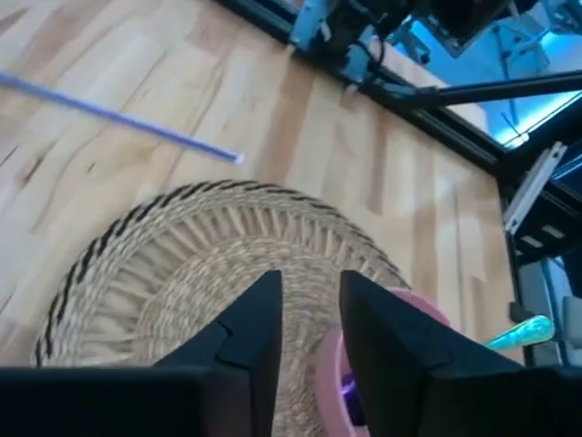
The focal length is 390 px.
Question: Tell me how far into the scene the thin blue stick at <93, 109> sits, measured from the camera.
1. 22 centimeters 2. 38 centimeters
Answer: 2

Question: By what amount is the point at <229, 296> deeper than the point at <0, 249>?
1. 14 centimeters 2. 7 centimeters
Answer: 2

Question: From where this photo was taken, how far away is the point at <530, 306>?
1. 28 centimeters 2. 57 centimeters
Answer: 2

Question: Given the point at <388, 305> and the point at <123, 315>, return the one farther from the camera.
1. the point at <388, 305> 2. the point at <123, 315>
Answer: 2

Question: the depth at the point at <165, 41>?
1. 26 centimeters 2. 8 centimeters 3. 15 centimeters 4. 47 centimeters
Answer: 4

